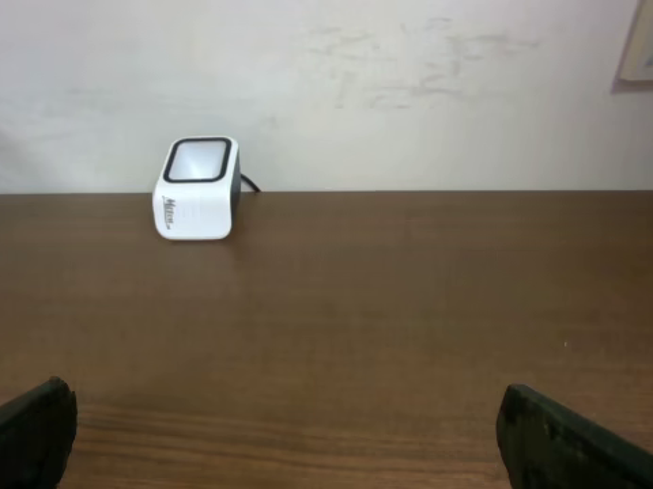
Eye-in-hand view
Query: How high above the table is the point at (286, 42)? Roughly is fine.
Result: 20 cm.
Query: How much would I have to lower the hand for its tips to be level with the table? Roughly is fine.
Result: 17 cm.
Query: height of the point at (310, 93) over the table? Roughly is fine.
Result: 13 cm.
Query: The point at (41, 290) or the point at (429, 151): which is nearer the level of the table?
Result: The point at (41, 290).
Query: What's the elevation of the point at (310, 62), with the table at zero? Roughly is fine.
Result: 17 cm.
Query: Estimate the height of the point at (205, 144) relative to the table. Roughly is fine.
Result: 9 cm.
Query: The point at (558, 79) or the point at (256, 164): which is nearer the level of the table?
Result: The point at (256, 164).
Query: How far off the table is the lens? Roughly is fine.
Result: 24 cm.
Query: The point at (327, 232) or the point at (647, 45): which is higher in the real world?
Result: The point at (647, 45).
